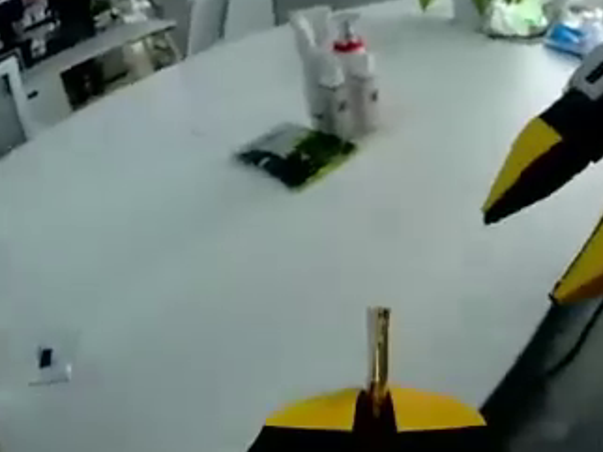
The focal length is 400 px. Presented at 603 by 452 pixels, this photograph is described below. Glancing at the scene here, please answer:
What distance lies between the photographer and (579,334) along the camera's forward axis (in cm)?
25.0

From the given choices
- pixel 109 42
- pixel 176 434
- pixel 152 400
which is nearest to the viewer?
pixel 176 434

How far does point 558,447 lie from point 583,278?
0.590ft

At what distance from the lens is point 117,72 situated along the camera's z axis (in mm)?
3887

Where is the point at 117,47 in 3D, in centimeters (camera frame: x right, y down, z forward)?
(-120.0, -106.2, 211.8)

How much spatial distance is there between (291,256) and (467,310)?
17.4 cm

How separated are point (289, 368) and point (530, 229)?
10.45 inches

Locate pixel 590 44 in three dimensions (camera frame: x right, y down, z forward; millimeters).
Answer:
(672, -439, 690)

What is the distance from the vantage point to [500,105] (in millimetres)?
563

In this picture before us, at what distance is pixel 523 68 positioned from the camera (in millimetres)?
691

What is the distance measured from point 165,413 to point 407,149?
41.5cm

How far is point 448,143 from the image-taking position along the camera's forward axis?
49.6cm

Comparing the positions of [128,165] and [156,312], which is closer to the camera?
[156,312]

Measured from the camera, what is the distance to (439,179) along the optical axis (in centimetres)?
44.0

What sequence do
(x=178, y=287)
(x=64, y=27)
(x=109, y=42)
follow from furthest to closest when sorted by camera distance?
(x=64, y=27) > (x=109, y=42) > (x=178, y=287)

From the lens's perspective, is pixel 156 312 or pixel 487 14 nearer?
pixel 156 312

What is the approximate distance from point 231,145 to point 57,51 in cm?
356.0

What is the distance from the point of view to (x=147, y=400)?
0.29 metres

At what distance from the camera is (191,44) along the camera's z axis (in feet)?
5.43

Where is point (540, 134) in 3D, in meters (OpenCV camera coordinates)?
(0.096, -0.038, 0.138)

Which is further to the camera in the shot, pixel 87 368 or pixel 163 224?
pixel 163 224

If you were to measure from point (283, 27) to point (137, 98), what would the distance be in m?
0.63

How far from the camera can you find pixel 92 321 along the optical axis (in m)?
0.37
